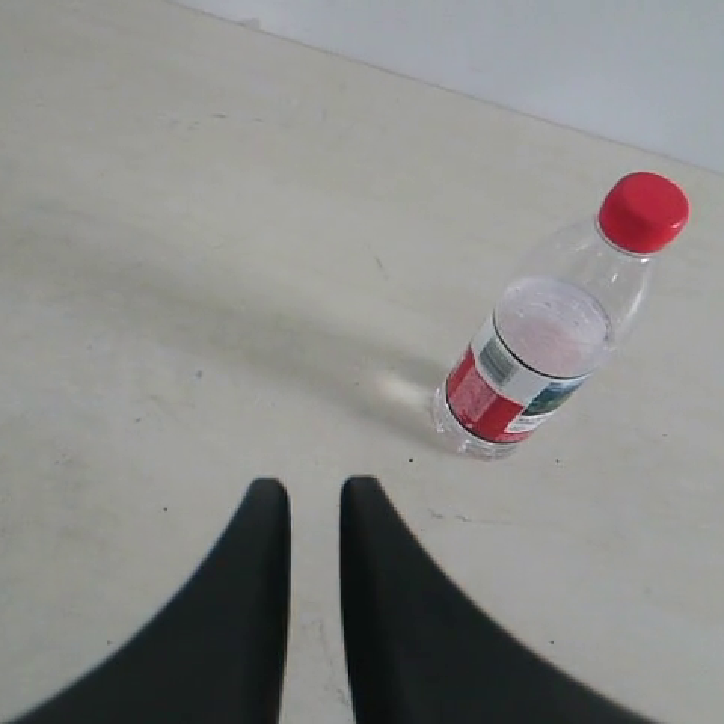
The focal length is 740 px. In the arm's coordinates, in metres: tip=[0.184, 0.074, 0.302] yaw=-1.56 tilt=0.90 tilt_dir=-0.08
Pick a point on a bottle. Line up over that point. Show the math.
Bottle: at (570, 305)
Where the gripper would land: (233, 703)
Gap right in the picture ~ 0.145 m
Gap up in the picture ~ 0.163 m
Picture right, in the arm's axes = (cos(yaw), sin(yaw)) = (cos(-1.56), sin(-1.56)) = (0.011, -1.000)
Picture up, in the arm's axes = (-sin(yaw), cos(yaw)) = (1.000, 0.011)
Move = gap right * picture right + gap up * picture up = 0.145 * (0.011, -1.000) + 0.163 * (1.000, 0.011) = (0.165, -0.143) m
Goal = tip + move = (0.184, 0.074) + (0.165, -0.143) = (0.349, -0.069) m
Distance to move = sqrt(0.165**2 + (-0.143)**2) = 0.218 m
Already lined up (within 0.02 m)? 0.218 >= 0.02, so no
